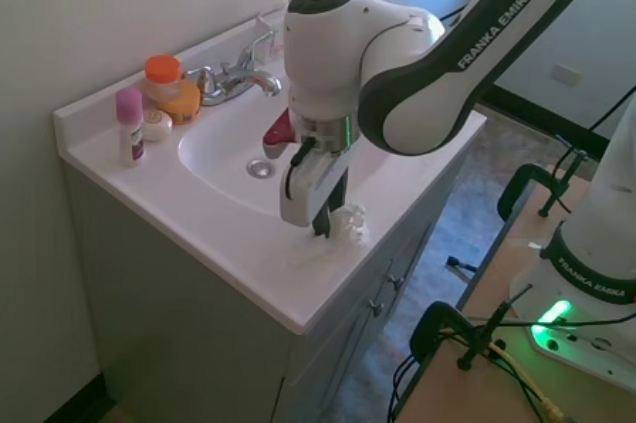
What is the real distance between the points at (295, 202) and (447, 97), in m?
0.222
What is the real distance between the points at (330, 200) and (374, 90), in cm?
31.1
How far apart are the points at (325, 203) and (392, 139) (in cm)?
22.1
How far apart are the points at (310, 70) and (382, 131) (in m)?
0.108
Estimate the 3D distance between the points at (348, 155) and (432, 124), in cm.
23.3
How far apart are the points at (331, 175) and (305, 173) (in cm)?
7.2
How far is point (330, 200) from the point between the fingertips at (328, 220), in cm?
2.9
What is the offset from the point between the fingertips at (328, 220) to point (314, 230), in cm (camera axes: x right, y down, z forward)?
-2.2, 1.2, -2.1
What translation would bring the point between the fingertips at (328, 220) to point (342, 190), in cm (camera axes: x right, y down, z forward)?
1.9, -4.4, -1.6
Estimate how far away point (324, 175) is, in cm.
67.3
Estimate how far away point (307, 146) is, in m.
0.635
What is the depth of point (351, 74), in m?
0.585
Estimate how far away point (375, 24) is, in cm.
56.4
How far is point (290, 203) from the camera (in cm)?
64.7
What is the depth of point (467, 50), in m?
0.471
